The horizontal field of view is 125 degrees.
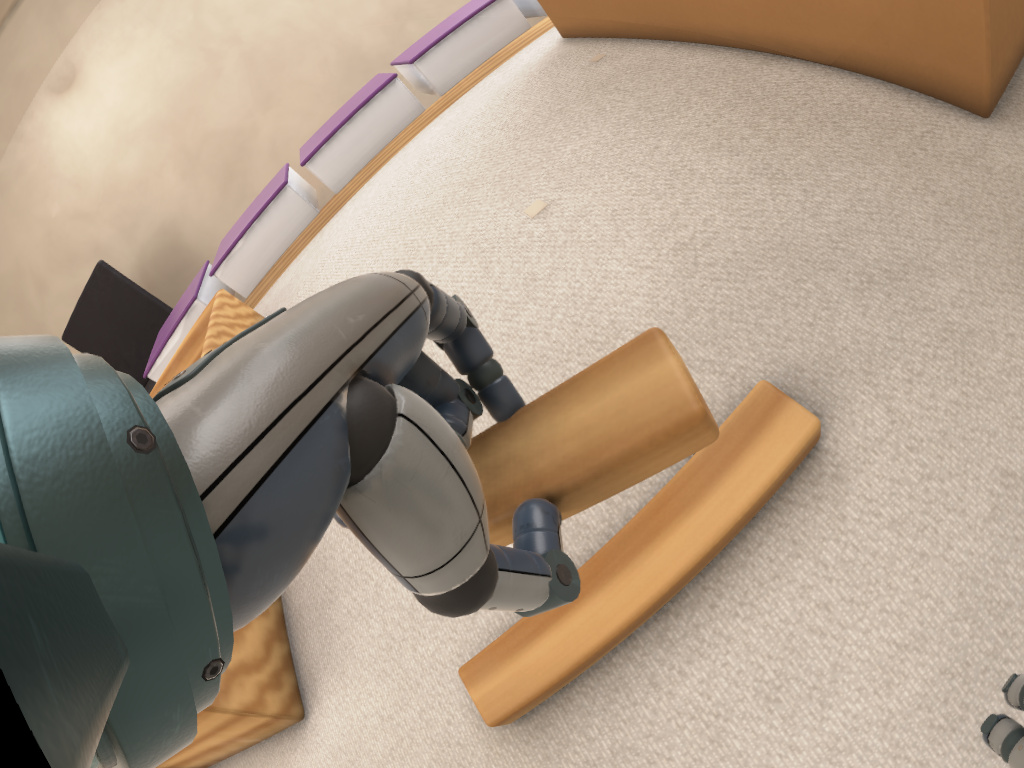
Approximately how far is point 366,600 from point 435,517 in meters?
0.37

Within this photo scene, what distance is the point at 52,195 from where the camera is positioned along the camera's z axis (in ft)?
4.84

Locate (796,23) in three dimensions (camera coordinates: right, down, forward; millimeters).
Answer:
(328, -416, 356)

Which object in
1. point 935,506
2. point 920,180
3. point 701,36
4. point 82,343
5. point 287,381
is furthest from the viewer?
point 82,343

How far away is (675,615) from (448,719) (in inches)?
7.41

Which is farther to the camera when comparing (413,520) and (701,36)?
(701,36)

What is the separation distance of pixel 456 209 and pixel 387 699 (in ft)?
2.00

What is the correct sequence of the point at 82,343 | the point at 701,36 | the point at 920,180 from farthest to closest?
the point at 82,343 > the point at 701,36 > the point at 920,180

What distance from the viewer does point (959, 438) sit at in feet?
0.61

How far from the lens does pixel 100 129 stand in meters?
1.45

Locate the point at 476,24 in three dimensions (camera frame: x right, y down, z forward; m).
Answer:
(-0.089, -0.906, 0.939)

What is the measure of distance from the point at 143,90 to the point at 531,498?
2680 millimetres

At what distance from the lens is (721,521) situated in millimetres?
235

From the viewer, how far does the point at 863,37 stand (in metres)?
0.29

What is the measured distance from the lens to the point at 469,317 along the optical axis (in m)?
0.17

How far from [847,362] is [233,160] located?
261.0cm

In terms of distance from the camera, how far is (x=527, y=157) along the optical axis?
1.992 ft

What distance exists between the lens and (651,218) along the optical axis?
41.6 centimetres

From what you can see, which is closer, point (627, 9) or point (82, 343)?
point (627, 9)

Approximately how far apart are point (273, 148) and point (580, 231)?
7.432 ft

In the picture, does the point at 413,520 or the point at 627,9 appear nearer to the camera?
the point at 413,520

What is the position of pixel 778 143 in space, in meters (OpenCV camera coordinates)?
(0.262, -0.236, 0.367)

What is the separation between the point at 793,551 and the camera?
0.23m
